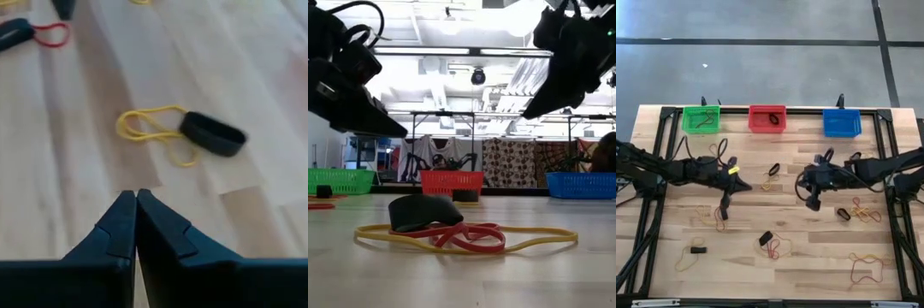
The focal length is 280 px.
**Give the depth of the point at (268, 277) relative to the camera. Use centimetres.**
3.6 cm.

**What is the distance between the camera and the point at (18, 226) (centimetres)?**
21.3 cm.

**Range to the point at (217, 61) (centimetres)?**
31.9 cm.

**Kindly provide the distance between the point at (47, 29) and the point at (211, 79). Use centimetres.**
20.3 cm.

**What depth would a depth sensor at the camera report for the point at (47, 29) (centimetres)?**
32.1 cm.

